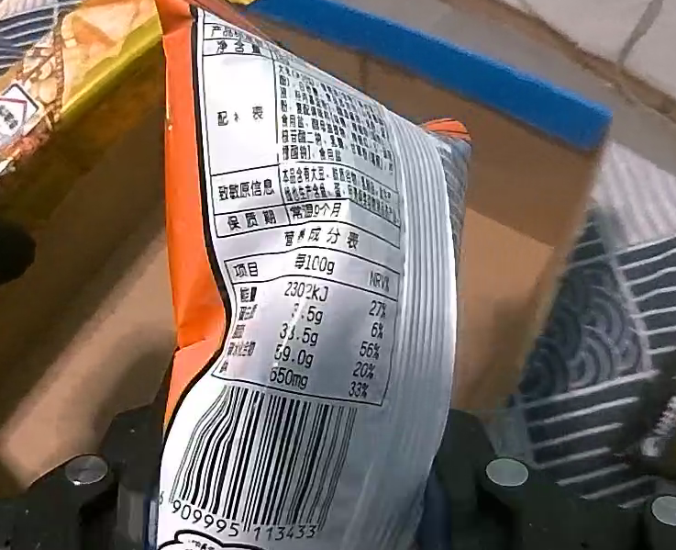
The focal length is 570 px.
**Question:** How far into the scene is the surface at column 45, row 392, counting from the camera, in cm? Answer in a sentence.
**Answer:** From where the picture was taken, the surface at column 45, row 392 is about 28.3 cm away.

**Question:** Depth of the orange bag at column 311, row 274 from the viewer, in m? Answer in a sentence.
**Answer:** The depth of the orange bag at column 311, row 274 is 0.082 m.

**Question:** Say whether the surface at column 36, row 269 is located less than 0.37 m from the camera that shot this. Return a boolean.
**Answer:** True

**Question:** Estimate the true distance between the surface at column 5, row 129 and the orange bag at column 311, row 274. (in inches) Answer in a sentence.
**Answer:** From the surface at column 5, row 129 to the orange bag at column 311, row 274 it is 4.4 in.

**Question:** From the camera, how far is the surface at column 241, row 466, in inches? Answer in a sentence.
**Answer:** Along the camera's viewing axis, the surface at column 241, row 466 is 3.0 in out.

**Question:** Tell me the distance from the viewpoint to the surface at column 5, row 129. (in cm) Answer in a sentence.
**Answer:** Relative to the camera, the surface at column 5, row 129 sits at a depth of 13.6 cm.

